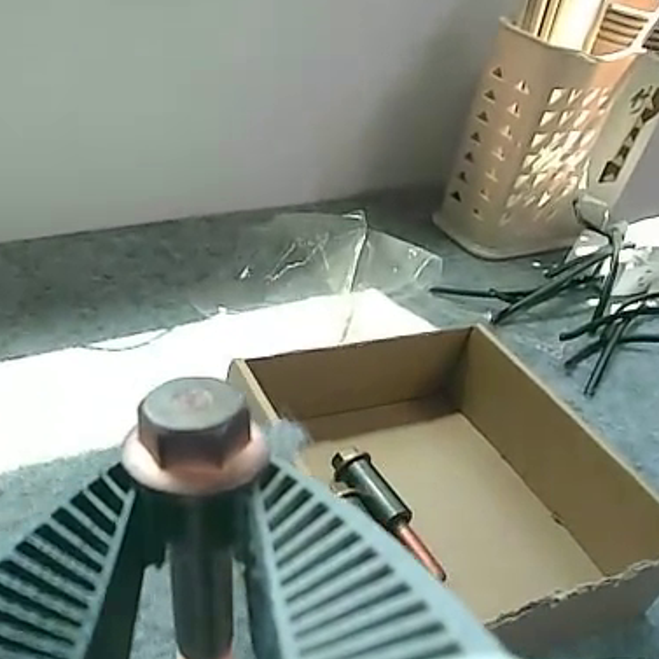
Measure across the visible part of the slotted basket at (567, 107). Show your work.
Physical span ≈ 15.3 cm
Edges: (495, 258), (563, 50)
Span in the image = √((563 − 495)² + (258 − 50)²) = 219 px
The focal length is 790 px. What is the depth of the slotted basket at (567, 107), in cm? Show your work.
Depth = focal length × physical span / span in the image = 790 × 15.3 / 219 = 55.2 cm
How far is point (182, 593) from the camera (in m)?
0.118
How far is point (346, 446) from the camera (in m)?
0.405
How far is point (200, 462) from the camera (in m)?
0.109
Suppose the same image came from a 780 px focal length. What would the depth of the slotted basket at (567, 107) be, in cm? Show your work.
Depth = focal length × physical span / span in the image = 780 × 15.3 / 219 = 54.5 cm
